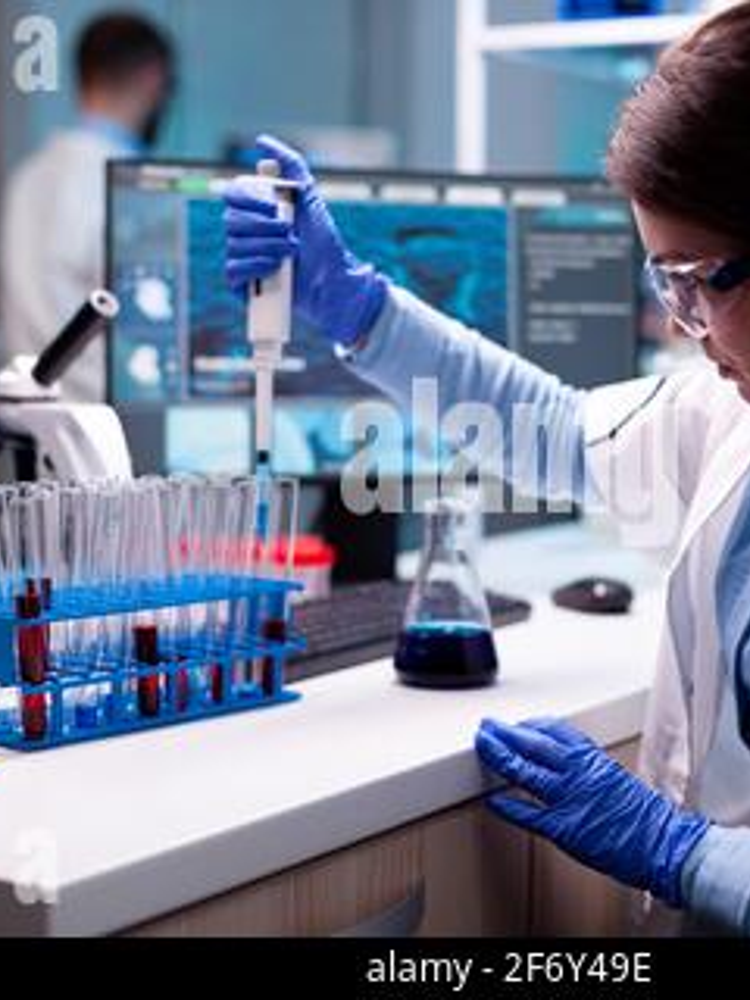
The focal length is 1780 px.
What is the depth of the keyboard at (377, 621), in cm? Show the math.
Opposite edges: (287, 668), (530, 604)
Real size ~ 23.3 cm
Size in the image = sqrt((530 - 287)**2 + (668 - 604)**2) = 251 px
Distance from the camera = focal length * real size / size in the image = 1780 * 23.3 / 251 = 165.2 cm
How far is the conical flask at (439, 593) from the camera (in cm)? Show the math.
Opposite edges: (449, 497), (447, 689)
Real size ~ 16.2 cm
Size in the image = sqrt((449 - 447)**2 + (689 - 497)**2) = 192 px
Distance from the camera = focal length * real size / size in the image = 1780 * 16.2 / 192 = 150.2 cm
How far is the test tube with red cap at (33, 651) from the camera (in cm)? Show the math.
Opposite edges: (29, 581), (37, 741)
Real size ~ 10.9 cm
Size in the image = sqrt((37 - 29)**2 + (741 - 581)**2) = 160 px
Distance from the camera = focal length * real size / size in the image = 1780 * 10.9 / 160 = 121.3 cm
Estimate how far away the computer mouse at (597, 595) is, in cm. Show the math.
Opposite edges: (551, 593), (634, 596)
Real size ~ 8.7 cm
Size in the image = sqrt((634 - 551)**2 + (596 - 593)**2) = 83 px
Distance from the camera = focal length * real size / size in the image = 1780 * 8.7 / 83 = 186.6 cm
